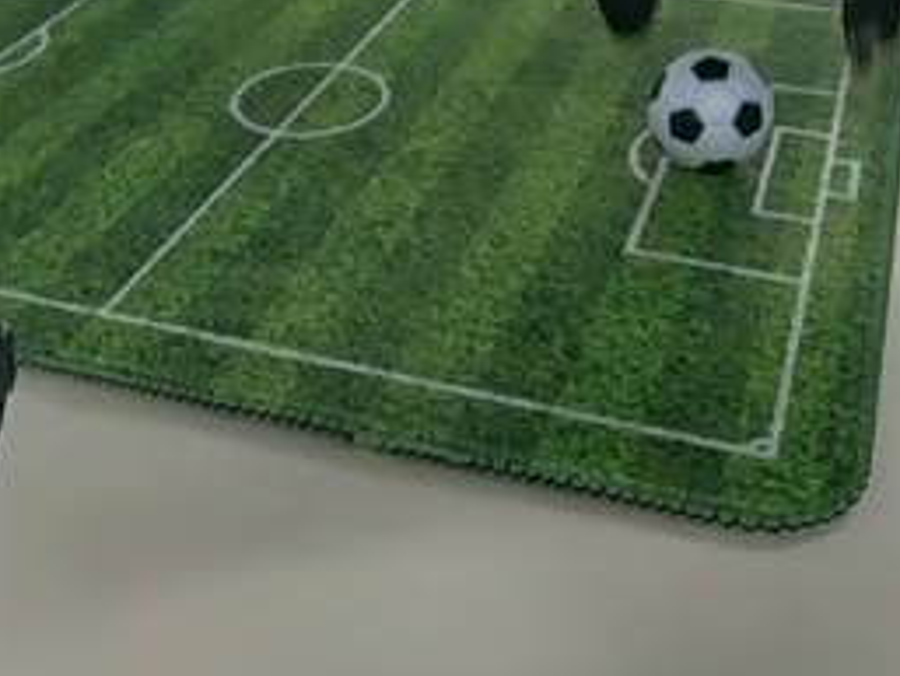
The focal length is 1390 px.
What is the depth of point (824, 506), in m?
0.180
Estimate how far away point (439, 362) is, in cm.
20.9
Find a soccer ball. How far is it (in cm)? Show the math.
Position in the image: (712, 113)
Edges: (649, 110), (772, 110)
Span in pixels = 772 − 649 = 123 px
True span ≈ 2.3 cm
Distance = focal length × true span / span in pixels = 1390 × 2.3 / 123 = 26.0 cm
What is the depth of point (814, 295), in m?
0.223
